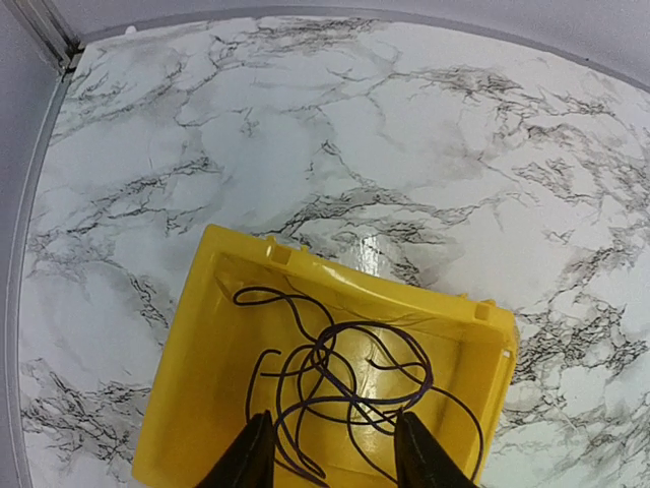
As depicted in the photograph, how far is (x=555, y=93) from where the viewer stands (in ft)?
0.89

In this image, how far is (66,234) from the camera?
0.21m

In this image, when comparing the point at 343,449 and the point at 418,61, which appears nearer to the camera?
the point at 343,449

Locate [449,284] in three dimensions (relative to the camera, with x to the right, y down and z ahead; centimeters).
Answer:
(7.9, 2.2, 21.9)

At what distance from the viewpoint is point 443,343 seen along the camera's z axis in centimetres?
20.6

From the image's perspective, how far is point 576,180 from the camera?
0.25 m

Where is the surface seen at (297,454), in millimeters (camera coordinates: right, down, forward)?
(-21, 126, 186)

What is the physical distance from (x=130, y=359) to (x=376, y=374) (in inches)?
6.33

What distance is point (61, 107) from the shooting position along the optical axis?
0.23 metres

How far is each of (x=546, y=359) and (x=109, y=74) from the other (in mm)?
438

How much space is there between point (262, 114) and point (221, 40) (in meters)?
0.10

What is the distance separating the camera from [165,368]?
0.12 meters

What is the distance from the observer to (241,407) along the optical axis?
0.623ft

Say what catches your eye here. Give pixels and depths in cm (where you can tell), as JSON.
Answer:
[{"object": "single cable", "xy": [345, 377]}, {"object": "yellow bin", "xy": [385, 295], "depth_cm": 13.6}]

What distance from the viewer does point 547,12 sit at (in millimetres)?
256

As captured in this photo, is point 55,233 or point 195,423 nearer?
point 195,423

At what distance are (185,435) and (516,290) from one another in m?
0.23

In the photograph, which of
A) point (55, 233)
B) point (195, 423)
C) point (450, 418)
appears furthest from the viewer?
point (55, 233)
